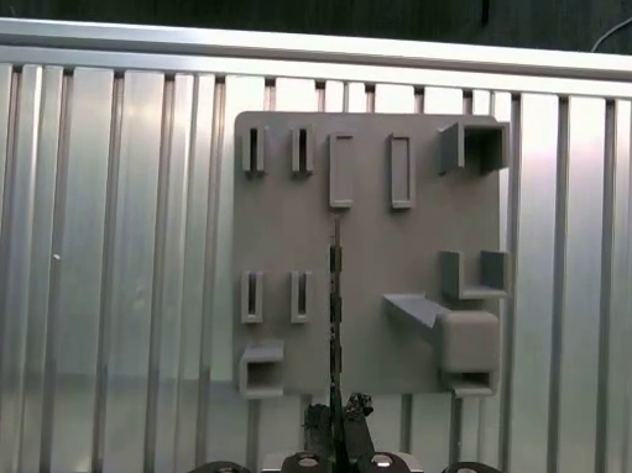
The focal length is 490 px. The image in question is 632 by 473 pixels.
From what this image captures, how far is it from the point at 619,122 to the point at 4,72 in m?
0.493

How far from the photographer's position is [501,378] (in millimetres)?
395

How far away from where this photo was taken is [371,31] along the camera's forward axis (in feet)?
3.946

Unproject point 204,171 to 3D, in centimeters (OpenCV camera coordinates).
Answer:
(-8.7, -5.1, 37.9)

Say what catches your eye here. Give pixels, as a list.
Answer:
- ram [337, 278]

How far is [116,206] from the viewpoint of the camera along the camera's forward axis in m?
0.374

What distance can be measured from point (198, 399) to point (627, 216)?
37.3 centimetres

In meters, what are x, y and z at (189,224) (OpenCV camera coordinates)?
(-0.098, -0.010, 0.379)

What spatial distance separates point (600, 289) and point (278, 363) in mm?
264

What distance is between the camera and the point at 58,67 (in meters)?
0.371

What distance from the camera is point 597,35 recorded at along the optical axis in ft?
4.121

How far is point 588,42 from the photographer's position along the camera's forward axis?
49.34 inches

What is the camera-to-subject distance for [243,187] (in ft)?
1.230

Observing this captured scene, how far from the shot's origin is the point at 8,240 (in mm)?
369

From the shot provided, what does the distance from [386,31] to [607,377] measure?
3.353 feet
